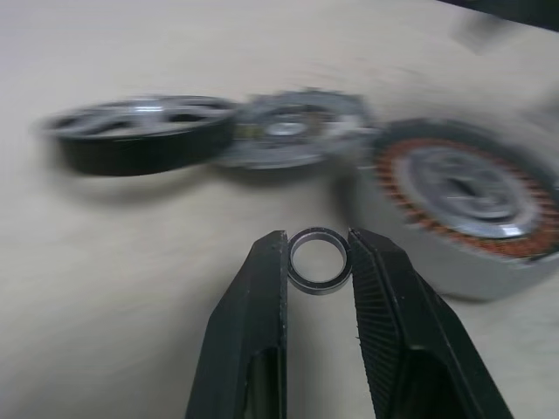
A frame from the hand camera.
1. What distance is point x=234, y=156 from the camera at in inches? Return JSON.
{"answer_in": 6.3}
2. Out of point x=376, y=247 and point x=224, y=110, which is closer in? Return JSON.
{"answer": "point x=376, y=247"}
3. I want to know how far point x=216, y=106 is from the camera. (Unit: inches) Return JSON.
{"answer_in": 7.2}
